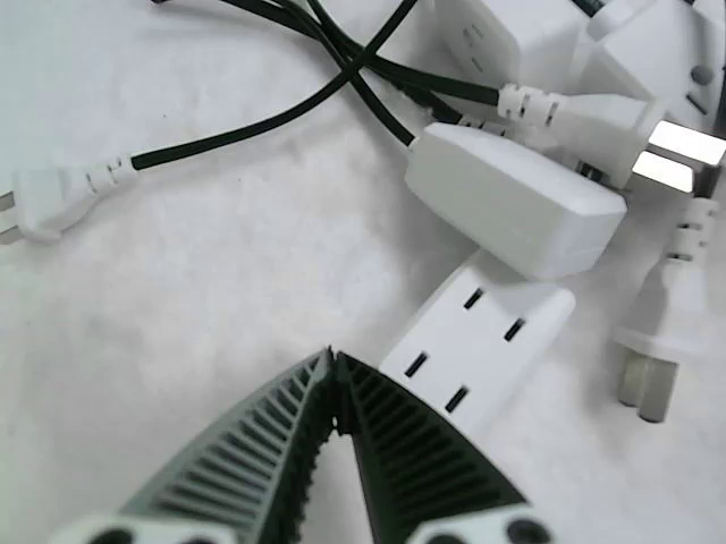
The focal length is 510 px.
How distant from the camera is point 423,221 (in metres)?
0.139

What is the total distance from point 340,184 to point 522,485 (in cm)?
8.9

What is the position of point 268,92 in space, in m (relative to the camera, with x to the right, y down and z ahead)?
(-0.024, -0.051, 0.153)

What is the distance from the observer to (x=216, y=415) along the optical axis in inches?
5.34

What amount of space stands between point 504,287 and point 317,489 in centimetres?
6.8

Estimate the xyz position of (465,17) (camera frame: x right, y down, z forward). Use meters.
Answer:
(0.030, -0.065, 0.136)

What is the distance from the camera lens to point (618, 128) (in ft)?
0.391

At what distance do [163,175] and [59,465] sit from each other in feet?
0.278

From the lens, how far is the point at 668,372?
0.117m

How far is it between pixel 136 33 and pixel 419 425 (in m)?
0.147

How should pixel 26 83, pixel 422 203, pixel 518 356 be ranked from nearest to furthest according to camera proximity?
pixel 518 356 < pixel 422 203 < pixel 26 83

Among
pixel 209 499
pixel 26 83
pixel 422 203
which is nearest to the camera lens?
pixel 209 499

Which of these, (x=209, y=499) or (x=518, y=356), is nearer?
(x=209, y=499)

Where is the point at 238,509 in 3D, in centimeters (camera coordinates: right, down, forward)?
(-1.8, 4.0, 8.4)

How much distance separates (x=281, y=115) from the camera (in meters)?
0.148

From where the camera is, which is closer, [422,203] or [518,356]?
[518,356]

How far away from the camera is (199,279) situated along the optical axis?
0.144 metres

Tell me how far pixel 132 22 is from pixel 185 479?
0.473ft

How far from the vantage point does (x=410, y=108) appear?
146 millimetres

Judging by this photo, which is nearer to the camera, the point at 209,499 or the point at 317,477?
the point at 209,499

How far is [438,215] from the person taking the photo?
138mm

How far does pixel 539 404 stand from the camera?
0.126 m

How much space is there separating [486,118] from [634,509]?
0.340 ft
